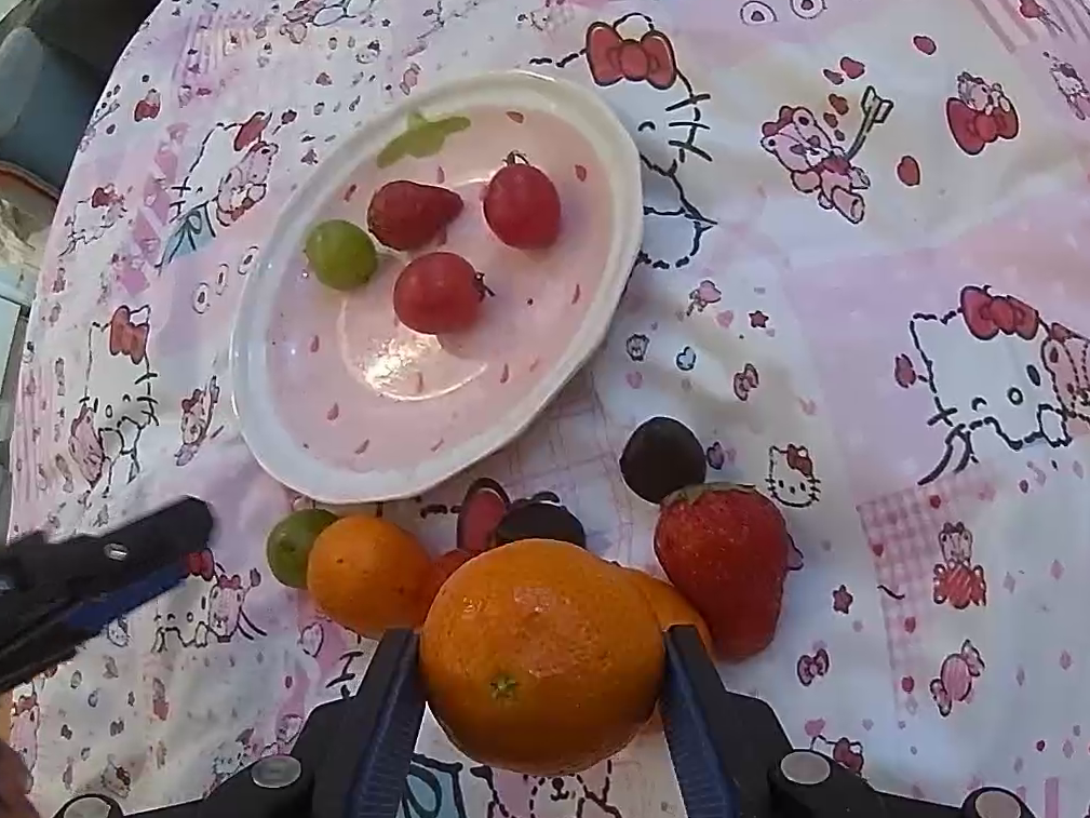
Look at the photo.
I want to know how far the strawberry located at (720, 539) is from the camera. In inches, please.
Roughly 6.2 inches.
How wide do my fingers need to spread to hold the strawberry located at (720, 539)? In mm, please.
Roughly 31 millimetres.
